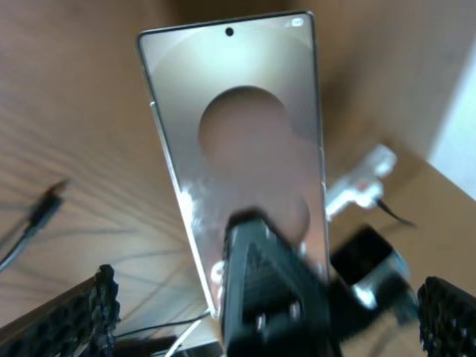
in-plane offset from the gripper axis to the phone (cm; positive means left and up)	(1.9, 5.4)
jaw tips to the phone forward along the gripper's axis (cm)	7.4
